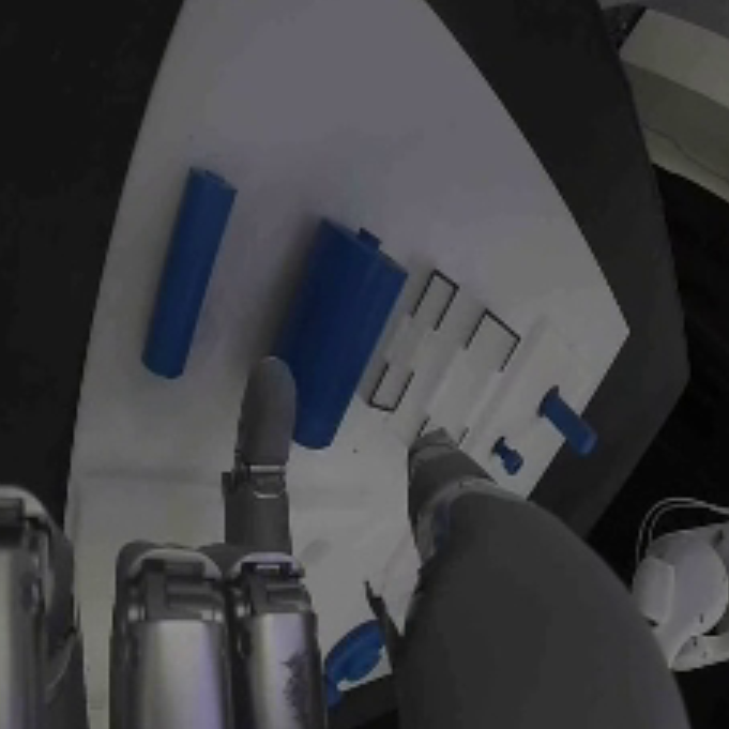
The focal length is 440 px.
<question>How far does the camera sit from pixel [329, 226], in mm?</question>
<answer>138</answer>
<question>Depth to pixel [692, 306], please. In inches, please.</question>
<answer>50</answer>
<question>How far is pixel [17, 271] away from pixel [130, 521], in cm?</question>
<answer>8</answer>
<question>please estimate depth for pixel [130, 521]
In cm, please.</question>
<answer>14</answer>
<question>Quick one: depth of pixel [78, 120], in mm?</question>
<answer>98</answer>
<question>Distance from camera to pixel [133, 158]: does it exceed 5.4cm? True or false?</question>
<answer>true</answer>
